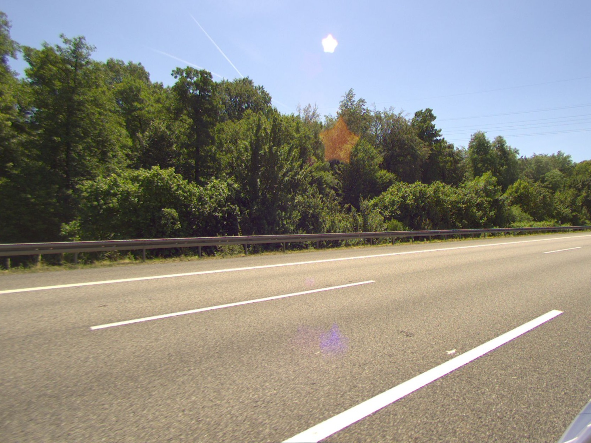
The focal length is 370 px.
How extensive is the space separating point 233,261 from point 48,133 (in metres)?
25.2

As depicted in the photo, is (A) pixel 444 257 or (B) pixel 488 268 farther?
(A) pixel 444 257

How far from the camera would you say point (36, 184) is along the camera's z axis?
2705 cm

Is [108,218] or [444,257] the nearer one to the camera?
[444,257]

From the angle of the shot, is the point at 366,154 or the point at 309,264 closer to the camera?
the point at 309,264

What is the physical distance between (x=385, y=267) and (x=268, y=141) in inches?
524

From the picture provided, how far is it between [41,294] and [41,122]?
90.9 ft

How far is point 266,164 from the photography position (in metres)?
21.4

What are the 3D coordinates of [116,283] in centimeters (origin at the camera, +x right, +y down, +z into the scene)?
(-398, 134, 833)

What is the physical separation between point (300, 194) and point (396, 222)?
901cm

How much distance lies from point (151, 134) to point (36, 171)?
1085cm

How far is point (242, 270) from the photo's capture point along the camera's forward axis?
409 inches

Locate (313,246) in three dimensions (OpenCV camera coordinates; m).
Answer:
(0.95, 1.30, 19.67)

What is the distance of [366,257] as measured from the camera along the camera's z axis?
1338 centimetres

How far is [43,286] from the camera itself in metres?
7.97

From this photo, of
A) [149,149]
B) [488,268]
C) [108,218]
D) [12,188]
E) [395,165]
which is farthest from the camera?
[395,165]

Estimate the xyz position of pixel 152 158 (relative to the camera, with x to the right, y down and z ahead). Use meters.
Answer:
(-13.43, -5.74, 34.96)

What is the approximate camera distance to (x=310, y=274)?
9575mm

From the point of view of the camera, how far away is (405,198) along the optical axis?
28.5 meters

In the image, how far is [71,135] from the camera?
29.9m

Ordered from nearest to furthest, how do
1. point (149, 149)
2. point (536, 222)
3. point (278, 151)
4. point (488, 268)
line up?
point (488, 268), point (278, 151), point (149, 149), point (536, 222)

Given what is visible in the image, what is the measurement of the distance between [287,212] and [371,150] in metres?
31.7

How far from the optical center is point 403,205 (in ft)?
94.4
